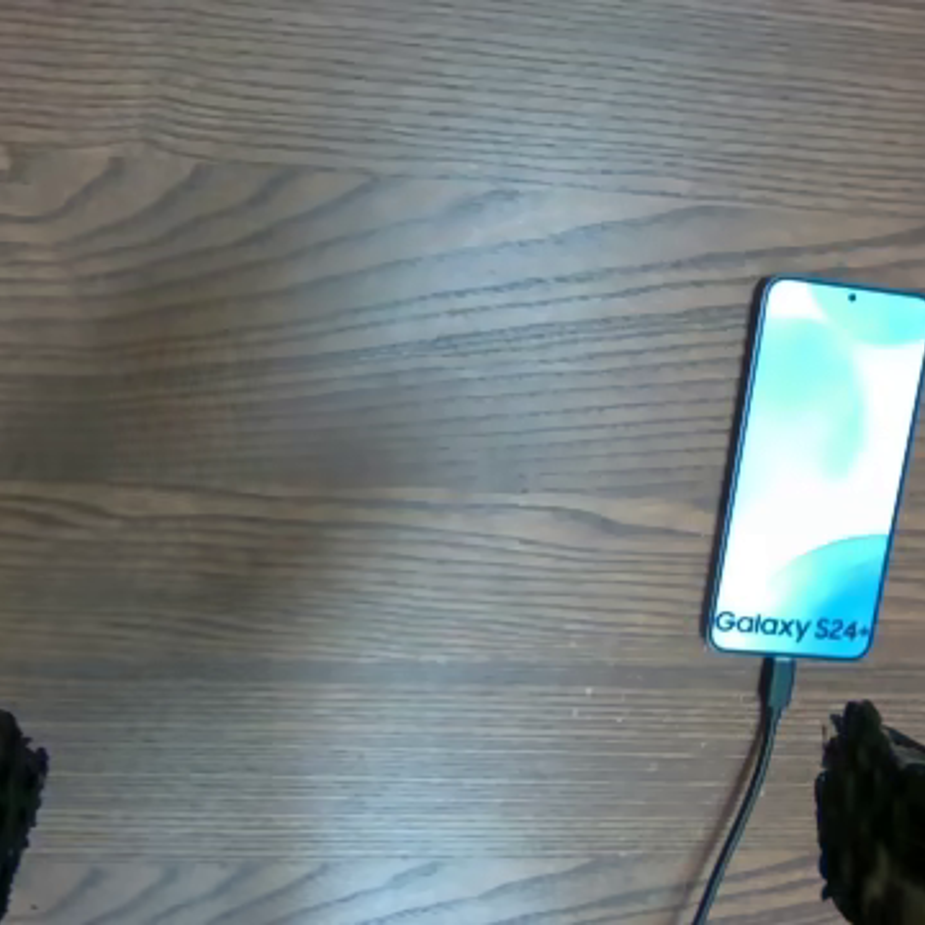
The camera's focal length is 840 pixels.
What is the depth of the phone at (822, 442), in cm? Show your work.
Physical span ≈ 15.4 cm
Edge pixels: (786, 654), (850, 286)
Span in the image = sqrt((850 - 786)^2 + (654 - 286)^2) = 374 px
Depth = focal length * physical span / span in the image = 840 * 15.4 / 374 = 34.6 cm
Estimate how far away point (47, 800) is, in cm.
33.8
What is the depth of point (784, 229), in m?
0.337
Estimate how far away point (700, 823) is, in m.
0.374
